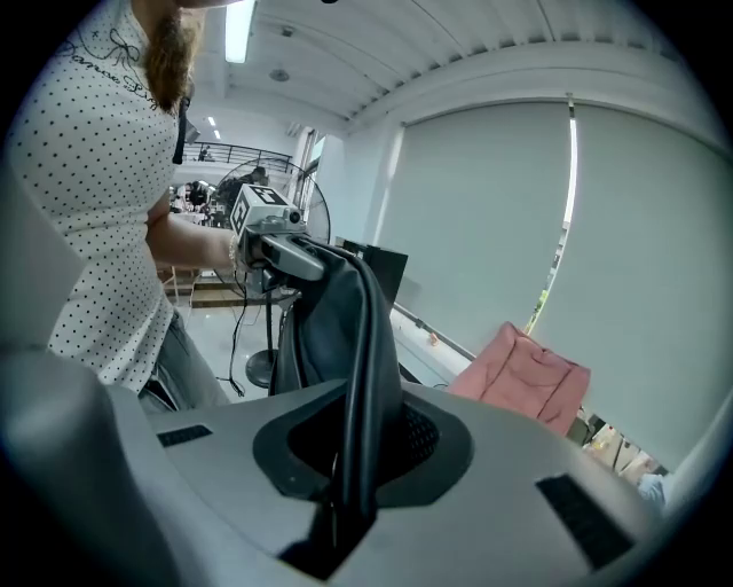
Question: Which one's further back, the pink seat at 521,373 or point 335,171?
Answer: Point 335,171.

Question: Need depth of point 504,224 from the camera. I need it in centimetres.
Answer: 103.6 centimetres.

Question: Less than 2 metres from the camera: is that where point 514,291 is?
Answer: Yes.

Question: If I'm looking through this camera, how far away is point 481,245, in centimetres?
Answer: 119.6 centimetres.

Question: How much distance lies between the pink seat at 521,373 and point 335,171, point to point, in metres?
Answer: 3.725 metres.

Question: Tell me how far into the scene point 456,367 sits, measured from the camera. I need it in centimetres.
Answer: 125.9 centimetres.

